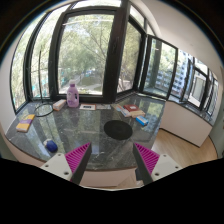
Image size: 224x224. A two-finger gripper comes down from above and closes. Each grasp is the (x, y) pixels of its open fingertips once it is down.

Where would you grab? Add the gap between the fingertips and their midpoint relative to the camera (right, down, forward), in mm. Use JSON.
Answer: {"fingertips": [[46, 149], [54, 141]], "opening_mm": 84, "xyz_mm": [-371, 204, 396]}

